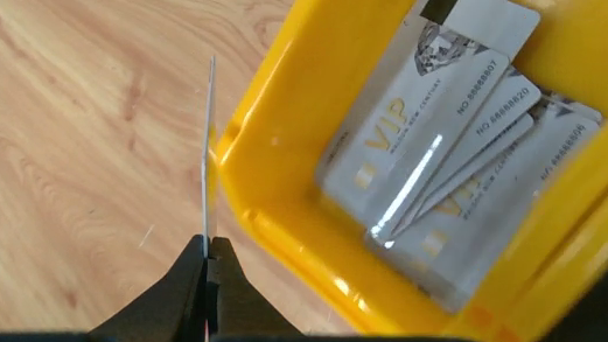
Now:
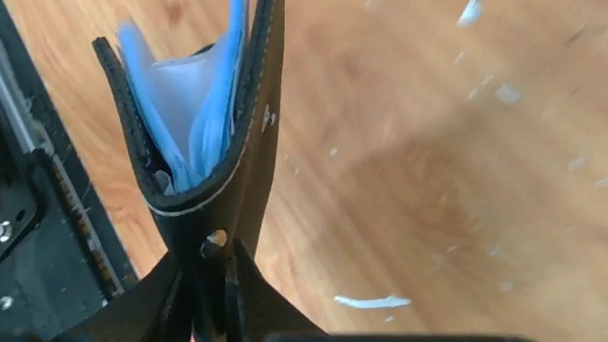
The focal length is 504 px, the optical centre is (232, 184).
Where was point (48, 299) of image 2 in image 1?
out of view
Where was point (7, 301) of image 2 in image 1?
out of view
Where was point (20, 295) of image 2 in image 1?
out of view
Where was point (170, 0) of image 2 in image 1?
[66, 287]
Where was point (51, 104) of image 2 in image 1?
out of view
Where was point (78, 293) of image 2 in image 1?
out of view
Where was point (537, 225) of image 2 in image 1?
out of view
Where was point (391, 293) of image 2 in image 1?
out of view
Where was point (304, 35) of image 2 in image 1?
hidden
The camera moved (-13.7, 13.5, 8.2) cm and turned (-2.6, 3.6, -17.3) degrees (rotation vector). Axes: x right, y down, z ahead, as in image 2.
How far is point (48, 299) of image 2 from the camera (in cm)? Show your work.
In image 1: out of view, so can't triangulate
Depth ≈ 34.1 cm
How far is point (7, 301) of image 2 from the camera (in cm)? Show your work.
In image 1: out of view, so can't triangulate
Depth ≈ 36.2 cm
